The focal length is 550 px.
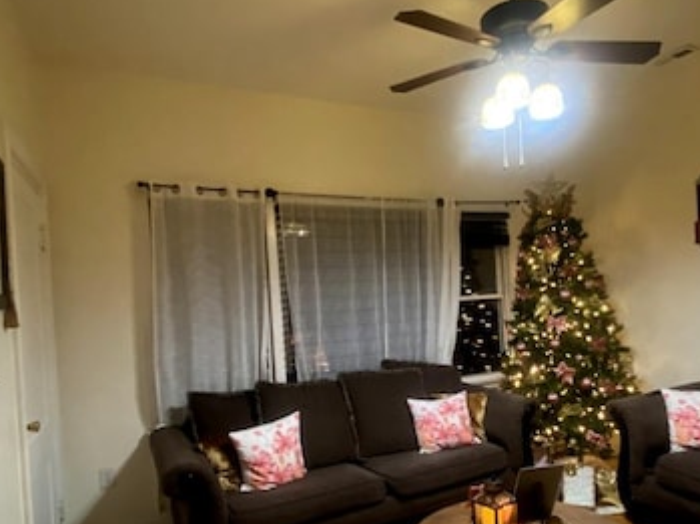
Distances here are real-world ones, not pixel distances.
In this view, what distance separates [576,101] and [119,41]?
3097mm

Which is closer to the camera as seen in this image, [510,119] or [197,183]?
[510,119]

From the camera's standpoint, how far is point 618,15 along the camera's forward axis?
108 inches

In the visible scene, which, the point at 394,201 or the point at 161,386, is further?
the point at 394,201

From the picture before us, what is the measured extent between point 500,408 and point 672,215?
1.86m

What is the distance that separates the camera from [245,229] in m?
3.55

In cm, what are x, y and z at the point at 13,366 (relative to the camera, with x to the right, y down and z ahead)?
(-124, 40, 217)

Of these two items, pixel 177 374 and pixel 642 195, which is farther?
pixel 642 195

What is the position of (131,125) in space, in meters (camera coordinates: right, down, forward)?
(-1.25, -0.78, 3.45)

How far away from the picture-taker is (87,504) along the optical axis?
125 inches

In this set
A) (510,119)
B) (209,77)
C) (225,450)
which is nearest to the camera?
(510,119)

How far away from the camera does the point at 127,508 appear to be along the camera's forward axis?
324 cm

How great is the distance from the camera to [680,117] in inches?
143

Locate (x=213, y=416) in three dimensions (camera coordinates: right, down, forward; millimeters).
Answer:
(-732, 856, 3051)

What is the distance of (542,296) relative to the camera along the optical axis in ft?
12.9

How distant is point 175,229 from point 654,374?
3.44 m

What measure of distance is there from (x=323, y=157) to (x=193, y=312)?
1.35m

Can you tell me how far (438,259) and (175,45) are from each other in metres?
2.12

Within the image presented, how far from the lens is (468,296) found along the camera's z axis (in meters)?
4.35

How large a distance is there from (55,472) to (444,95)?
3.24 metres

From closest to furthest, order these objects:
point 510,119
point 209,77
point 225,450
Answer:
point 510,119
point 225,450
point 209,77

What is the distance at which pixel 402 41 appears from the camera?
3022mm

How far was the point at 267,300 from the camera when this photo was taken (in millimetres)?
3538
